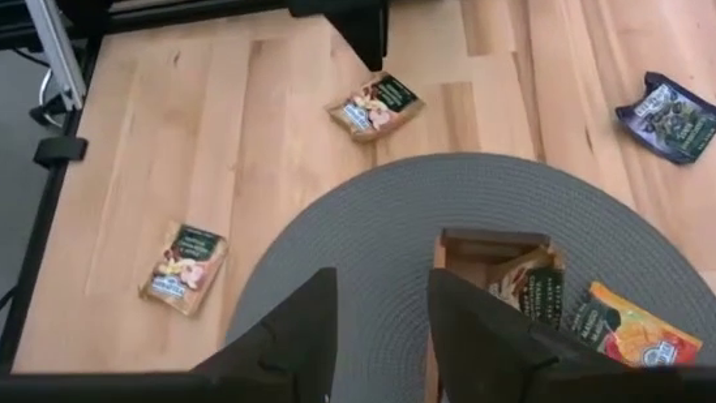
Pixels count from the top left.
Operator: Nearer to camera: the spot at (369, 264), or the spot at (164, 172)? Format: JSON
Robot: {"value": "spot at (369, 264)"}
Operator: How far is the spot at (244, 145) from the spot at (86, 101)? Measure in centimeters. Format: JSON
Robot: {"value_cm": 21.5}
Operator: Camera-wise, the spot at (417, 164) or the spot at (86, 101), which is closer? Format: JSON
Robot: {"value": "spot at (417, 164)"}
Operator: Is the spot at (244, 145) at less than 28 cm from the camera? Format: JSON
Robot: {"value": false}
